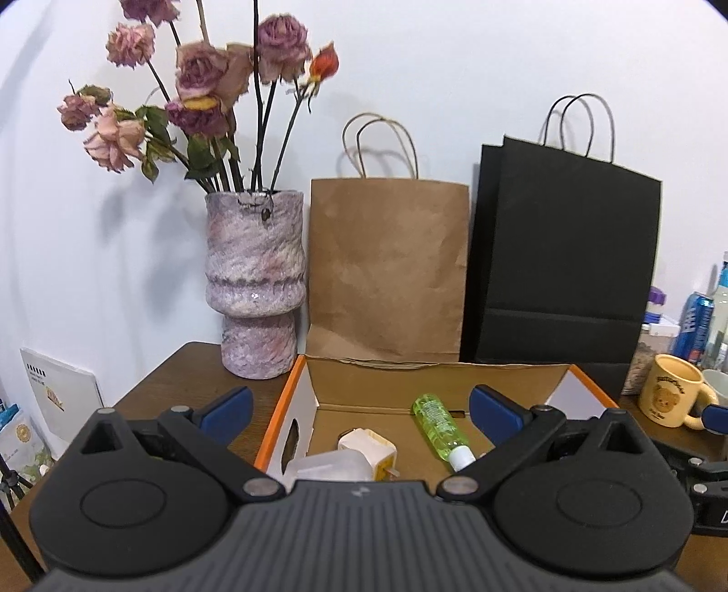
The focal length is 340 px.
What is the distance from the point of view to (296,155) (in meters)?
0.447

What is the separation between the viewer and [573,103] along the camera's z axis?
1.245ft

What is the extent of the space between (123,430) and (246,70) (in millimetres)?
317

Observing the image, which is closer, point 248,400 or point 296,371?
point 248,400

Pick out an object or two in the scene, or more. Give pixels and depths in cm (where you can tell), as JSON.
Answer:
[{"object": "orange-edged cardboard box", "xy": [291, 392], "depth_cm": 29.4}, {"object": "brown paper bag", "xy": [387, 269], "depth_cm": 41.8}, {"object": "black paper bag", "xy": [564, 255], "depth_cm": 34.9}, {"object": "white cap", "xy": [461, 457], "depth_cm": 27.7}, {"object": "yellow bear mug", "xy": [671, 392]}]

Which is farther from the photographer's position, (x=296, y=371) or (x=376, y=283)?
(x=376, y=283)

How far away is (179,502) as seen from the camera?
0.049 metres

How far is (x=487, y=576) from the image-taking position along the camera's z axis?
36 millimetres

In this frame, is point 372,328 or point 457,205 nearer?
point 457,205

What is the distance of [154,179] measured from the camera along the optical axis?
32.0 cm

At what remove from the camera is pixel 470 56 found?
1.240ft

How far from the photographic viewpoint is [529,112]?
15.58 inches

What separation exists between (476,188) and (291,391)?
0.358 metres

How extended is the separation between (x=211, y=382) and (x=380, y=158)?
0.381 meters

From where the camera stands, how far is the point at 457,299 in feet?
1.371

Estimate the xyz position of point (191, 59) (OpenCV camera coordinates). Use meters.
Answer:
(-0.152, -0.218, 0.216)

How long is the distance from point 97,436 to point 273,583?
7.1cm

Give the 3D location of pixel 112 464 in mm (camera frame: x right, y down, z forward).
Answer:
(-55, 35, 54)
